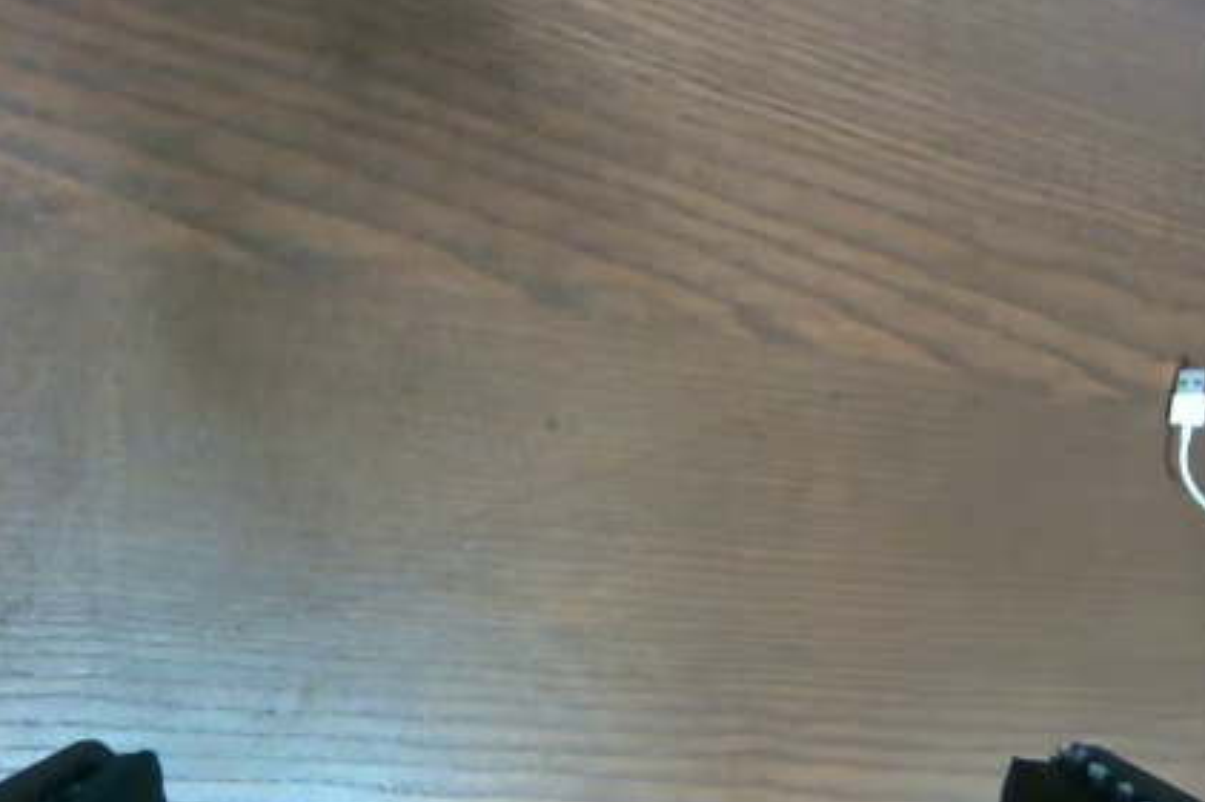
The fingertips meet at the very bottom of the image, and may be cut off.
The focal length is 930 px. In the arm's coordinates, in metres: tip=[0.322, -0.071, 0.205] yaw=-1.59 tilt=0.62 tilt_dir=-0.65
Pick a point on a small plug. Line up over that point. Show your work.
Small plug: at (1192, 382)
Going straight down, the gripper lands at: (322, 600)
Error right in the picture ≈ 0.391 m
Error up in the picture ≈ 0.091 m
Picture right, in the arm's axes = (cos(yaw), sin(yaw)) = (cos(-1.59), sin(-1.59)) = (-0.019, -1.000)
Picture up, in the arm's axes = (-sin(yaw), cos(yaw)) = (1.000, -0.019)
Move = error right × picture right + error up × picture up = 0.391 × (-0.019, -1.000) + 0.091 × (1.000, -0.019) = (0.084, -0.393) m
Goal = tip + move = (0.322, -0.071) + (0.084, -0.393) = (0.406, -0.464) m
Distance to move = √(0.084² + (-0.393)²) = 0.402 m
Lined up to begin with (within 0.02 m)? 0.402 ≥ 0.02, so no
